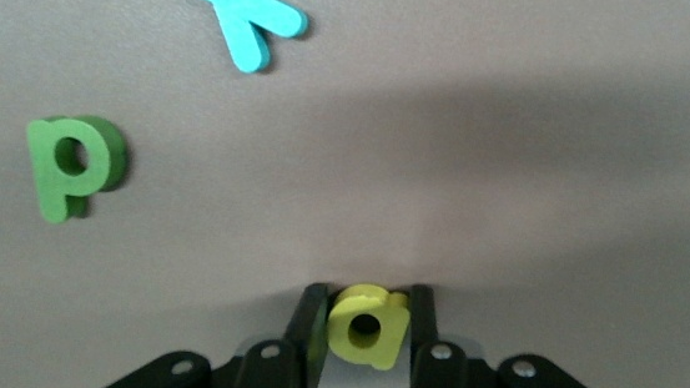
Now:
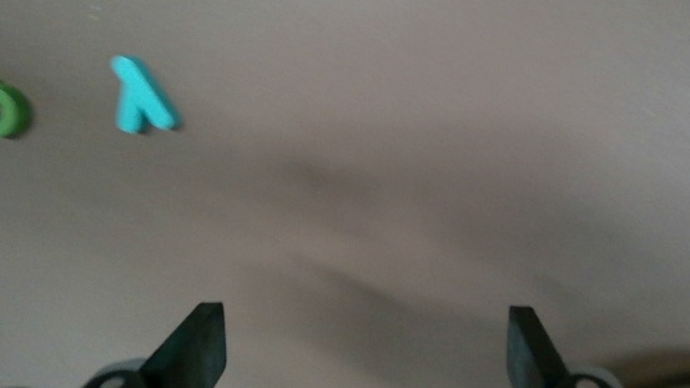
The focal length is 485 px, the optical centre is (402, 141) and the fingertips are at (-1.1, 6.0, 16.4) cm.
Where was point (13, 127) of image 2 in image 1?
[111, 173]
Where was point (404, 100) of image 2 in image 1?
out of view
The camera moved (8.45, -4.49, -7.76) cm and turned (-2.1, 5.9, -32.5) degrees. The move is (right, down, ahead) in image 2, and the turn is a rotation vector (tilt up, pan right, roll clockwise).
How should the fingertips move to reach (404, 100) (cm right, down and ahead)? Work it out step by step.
Match in image 1: out of view, so can't triangulate
Depth ≈ 21.1 cm
Right of the camera = (x - centre x) * depth / focal length = (404 - 402) * 21.1 / 485 = 0.1 cm
Down from the camera = (y - centre y) * depth / focal length = (100 - 141) * 21.1 / 485 = -1.8 cm
From the fingertips = (right, down, depth) - fingertips = (0.1, -1.8, 21.1) - (-1.1, 6.0, 16.4) = (1.2, -7.8, 4.7) cm
Between the fingers? no
